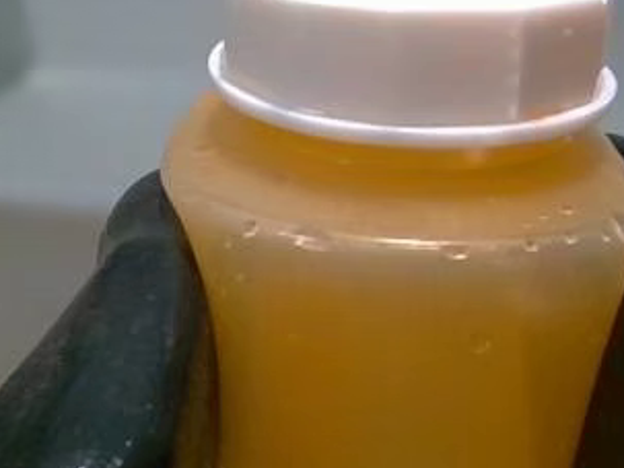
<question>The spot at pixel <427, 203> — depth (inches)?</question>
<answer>2.4 inches.</answer>
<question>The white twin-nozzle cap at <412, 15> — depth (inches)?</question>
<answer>2.3 inches.</answer>
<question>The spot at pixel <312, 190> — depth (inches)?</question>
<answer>2.5 inches.</answer>
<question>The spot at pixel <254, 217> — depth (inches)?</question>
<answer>2.5 inches.</answer>
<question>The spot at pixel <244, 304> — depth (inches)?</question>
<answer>2.6 inches.</answer>
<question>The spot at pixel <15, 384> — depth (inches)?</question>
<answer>2.4 inches.</answer>
